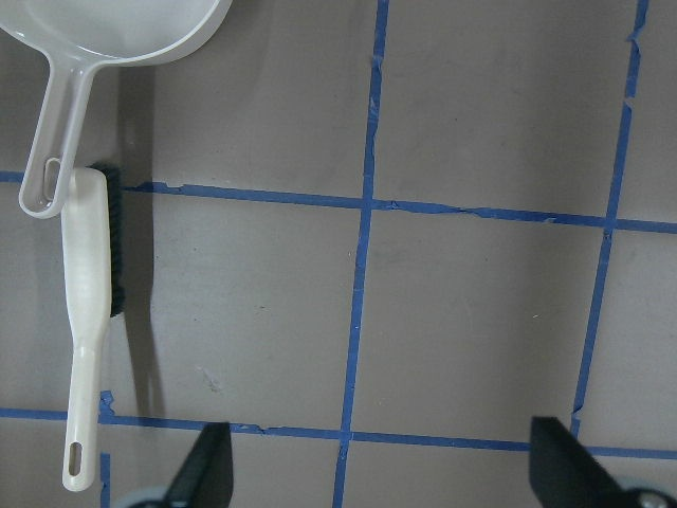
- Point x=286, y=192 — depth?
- Approx. 18.5 inches
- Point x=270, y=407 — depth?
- Approx. 19.8 inches
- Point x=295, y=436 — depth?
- Approx. 20.0 inches
